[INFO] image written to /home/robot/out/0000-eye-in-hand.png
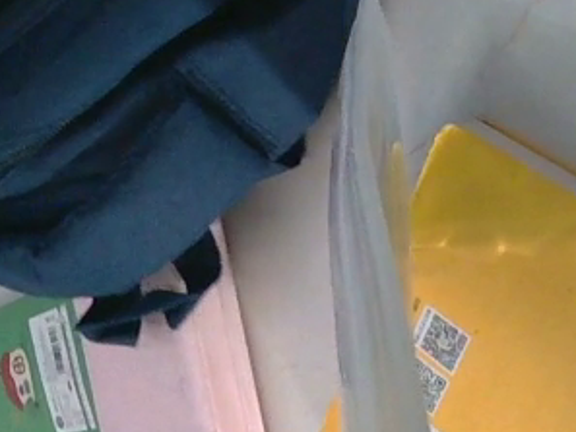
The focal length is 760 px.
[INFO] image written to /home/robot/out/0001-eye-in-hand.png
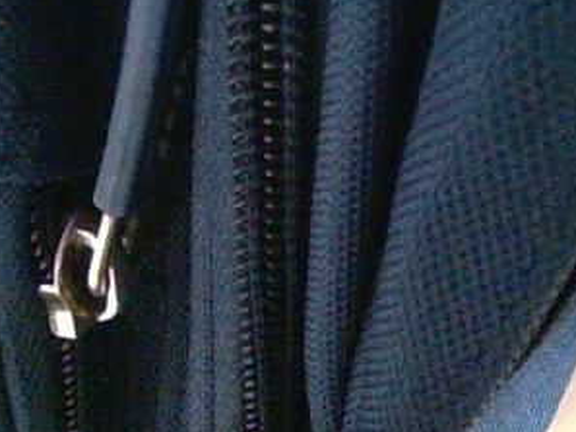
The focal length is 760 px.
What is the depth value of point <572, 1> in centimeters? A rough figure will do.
Around 6 cm.
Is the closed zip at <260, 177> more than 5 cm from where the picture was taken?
Yes
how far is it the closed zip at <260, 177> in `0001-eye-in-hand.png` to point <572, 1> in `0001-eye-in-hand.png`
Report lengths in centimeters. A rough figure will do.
4 cm
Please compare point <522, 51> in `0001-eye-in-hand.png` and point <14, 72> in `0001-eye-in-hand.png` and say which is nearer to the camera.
I'd say point <522, 51> in `0001-eye-in-hand.png`.
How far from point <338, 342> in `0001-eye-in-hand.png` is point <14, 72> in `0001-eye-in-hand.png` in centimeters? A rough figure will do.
Just about 5 cm.
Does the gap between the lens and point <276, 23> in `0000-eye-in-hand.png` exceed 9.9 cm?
Yes
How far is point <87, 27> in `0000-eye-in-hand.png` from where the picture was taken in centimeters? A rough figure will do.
The depth is 24 cm.
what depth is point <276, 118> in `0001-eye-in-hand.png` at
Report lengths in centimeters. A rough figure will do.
Approximately 8 cm.
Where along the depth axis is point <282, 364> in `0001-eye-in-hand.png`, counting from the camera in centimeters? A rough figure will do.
10 cm.
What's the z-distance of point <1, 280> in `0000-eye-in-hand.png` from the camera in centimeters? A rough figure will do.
29 cm or so.
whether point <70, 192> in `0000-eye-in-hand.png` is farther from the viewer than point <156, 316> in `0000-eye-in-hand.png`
No
